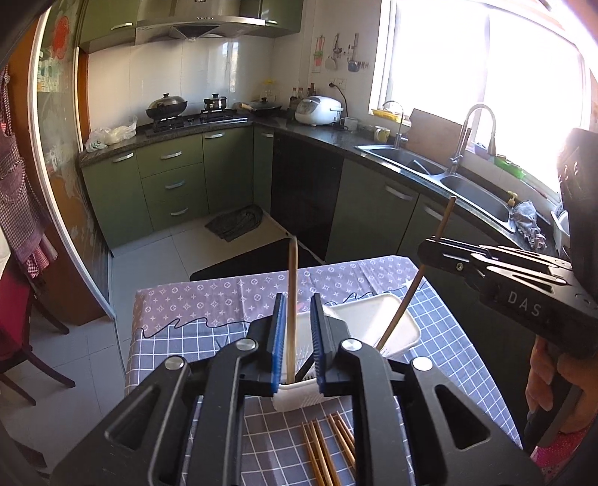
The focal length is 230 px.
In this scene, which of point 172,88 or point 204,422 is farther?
point 172,88

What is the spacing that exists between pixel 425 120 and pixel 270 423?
1.511 m

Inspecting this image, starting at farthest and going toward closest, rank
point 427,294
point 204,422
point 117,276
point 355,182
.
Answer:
point 117,276 → point 355,182 → point 427,294 → point 204,422

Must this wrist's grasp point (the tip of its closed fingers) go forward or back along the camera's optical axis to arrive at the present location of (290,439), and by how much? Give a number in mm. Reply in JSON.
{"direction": "forward", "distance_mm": 85}

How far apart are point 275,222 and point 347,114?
3.397ft

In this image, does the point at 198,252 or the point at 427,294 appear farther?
the point at 198,252

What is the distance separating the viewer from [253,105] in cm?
157.6

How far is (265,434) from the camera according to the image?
0.714 feet

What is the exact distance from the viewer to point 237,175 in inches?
67.47

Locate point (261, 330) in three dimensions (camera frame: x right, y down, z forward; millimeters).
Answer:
(-15, 36, 92)

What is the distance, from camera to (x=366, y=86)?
4.184 ft

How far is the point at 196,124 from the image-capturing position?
52.47 inches

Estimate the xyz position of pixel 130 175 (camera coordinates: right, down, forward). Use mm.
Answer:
(-1083, -454, 1162)

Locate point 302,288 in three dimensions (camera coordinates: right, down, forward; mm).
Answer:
(11, 82, 428)

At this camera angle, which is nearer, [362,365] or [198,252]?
[362,365]

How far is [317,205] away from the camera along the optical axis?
1.298 metres

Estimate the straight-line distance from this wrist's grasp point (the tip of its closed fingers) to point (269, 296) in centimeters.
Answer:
28.3

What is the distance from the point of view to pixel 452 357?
307mm

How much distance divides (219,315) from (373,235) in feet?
2.763

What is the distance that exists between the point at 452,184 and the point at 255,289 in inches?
40.87

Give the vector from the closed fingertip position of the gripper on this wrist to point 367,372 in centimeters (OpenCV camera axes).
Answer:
(2.3, 0.6, -6.8)

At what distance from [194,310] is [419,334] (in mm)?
348

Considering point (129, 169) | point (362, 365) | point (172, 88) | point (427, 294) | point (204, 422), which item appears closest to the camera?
point (204, 422)

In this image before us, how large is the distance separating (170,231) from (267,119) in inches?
45.43

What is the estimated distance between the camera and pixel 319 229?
4.503 ft

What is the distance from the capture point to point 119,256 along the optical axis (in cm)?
138.3

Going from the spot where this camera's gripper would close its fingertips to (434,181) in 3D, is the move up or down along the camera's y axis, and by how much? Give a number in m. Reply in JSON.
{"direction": "up", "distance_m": 0.287}
